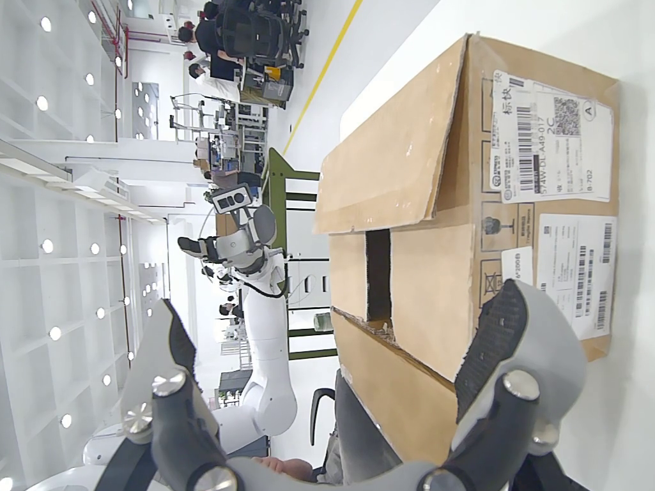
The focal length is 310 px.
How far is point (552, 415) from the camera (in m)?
0.073
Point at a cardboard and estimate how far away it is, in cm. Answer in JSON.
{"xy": [413, 172], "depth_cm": 22.6}
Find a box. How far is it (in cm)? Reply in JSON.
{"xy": [416, 217], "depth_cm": 21.5}
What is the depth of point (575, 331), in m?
0.239
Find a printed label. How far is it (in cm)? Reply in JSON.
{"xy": [575, 249], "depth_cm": 22.9}
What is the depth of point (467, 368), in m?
0.092
